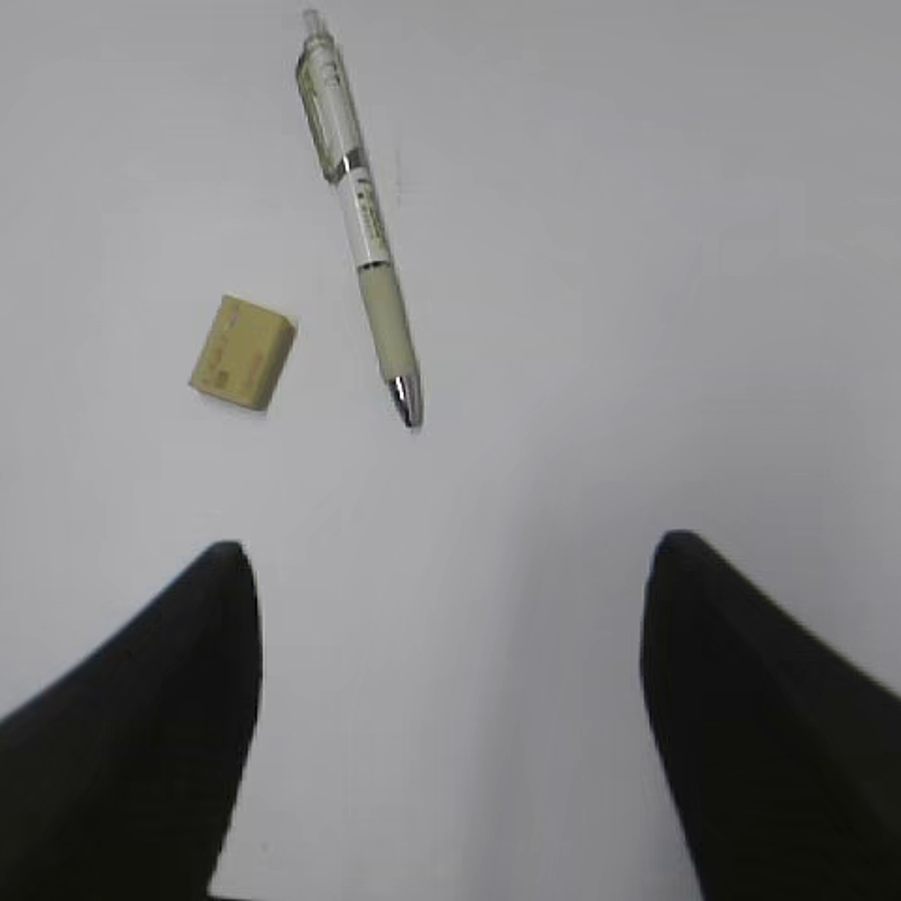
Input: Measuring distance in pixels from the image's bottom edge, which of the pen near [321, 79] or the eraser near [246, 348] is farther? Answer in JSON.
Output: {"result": "the pen"}
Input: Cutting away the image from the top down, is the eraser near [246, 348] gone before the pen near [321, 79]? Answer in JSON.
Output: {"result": "no"}
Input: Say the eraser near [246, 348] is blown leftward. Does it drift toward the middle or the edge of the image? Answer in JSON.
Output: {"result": "the edge"}
